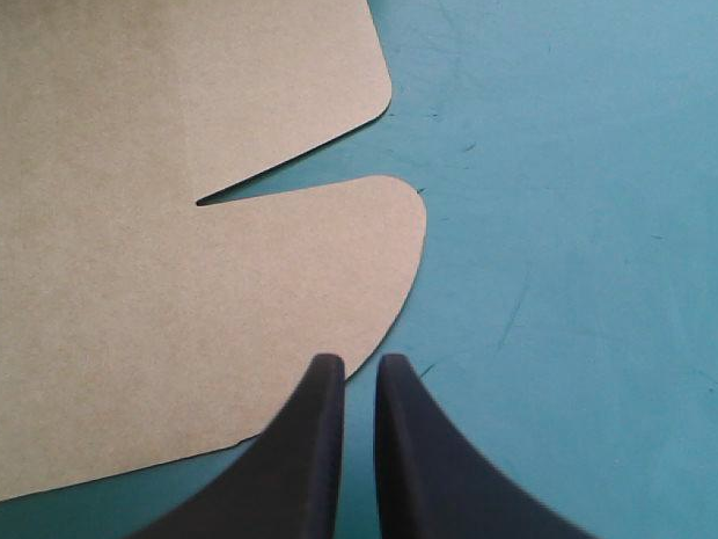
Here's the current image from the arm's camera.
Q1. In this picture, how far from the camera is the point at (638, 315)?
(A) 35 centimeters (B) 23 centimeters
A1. (B)

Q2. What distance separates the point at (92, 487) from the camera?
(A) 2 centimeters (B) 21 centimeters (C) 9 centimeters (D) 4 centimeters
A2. (B)

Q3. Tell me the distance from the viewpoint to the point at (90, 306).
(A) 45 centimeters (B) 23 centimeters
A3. (B)

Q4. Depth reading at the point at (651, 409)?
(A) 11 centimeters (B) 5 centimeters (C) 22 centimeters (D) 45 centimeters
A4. (C)

